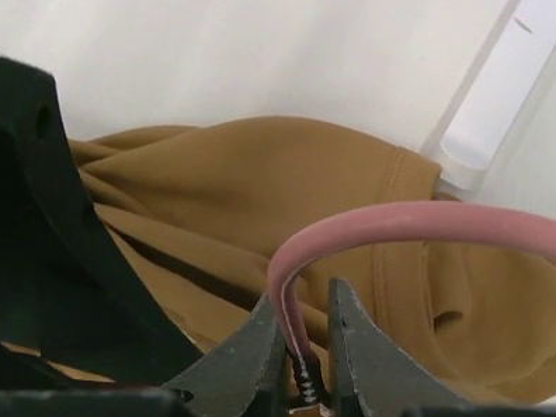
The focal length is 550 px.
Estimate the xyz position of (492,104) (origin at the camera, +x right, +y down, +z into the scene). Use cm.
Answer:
(11.4, -5.5, 28.5)

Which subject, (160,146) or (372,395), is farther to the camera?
(160,146)

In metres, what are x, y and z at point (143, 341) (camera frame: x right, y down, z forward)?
(-0.039, 0.040, 0.166)

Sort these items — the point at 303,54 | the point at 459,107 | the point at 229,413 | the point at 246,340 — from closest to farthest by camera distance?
the point at 229,413 → the point at 246,340 → the point at 459,107 → the point at 303,54

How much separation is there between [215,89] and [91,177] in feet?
0.279

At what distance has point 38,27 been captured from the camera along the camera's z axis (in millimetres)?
348

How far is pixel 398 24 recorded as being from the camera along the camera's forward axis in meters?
0.319

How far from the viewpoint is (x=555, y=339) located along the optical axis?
0.816 feet

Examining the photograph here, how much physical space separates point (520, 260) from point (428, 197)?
58mm

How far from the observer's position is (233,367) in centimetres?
8.9

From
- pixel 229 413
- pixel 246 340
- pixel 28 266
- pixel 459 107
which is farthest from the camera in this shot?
pixel 459 107

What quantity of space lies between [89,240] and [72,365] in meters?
0.059

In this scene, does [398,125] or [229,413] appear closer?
[229,413]

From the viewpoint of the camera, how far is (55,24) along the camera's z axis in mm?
347

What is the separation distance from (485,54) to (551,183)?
0.083 metres

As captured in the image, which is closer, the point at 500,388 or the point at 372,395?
the point at 372,395

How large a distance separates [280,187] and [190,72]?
3.89 inches

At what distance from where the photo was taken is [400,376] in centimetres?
8.3

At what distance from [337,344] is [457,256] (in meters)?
0.170

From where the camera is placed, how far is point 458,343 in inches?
10.27

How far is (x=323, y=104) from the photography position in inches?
12.42

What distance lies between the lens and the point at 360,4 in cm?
32.4

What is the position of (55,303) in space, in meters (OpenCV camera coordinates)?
(-0.061, 0.027, 0.158)
